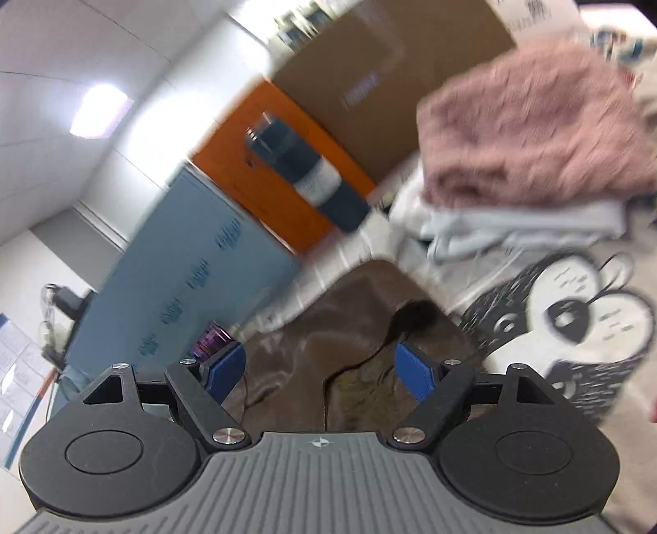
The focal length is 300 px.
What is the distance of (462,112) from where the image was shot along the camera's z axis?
23.0 cm

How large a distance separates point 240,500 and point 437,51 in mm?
590

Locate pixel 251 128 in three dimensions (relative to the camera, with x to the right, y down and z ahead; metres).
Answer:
(-0.113, -0.245, 0.470)

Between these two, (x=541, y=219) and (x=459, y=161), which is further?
(x=459, y=161)

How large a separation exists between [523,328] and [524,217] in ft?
0.280

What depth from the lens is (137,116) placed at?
3123mm

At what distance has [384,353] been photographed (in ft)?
0.827

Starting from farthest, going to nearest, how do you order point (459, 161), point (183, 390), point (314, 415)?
point (314, 415), point (459, 161), point (183, 390)

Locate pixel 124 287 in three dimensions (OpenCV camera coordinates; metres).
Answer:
(-0.350, 0.026, 0.473)

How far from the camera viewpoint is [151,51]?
227.0cm

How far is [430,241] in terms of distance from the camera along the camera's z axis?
28.7cm

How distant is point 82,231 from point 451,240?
15.020 feet

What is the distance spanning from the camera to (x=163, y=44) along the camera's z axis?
7.771ft

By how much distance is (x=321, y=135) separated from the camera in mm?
479

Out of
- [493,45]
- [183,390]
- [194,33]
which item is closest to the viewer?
[183,390]

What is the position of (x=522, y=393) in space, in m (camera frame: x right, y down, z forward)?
(0.063, 0.037, 0.075)

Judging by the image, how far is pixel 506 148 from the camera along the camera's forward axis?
0.197 m

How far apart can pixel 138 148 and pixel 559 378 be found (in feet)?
14.465

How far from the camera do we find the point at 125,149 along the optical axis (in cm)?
326.5

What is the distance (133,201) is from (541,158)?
444.3 centimetres

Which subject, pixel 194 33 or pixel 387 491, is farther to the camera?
pixel 194 33

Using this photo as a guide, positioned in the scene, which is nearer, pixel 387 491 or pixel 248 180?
pixel 387 491

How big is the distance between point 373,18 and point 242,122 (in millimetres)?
288
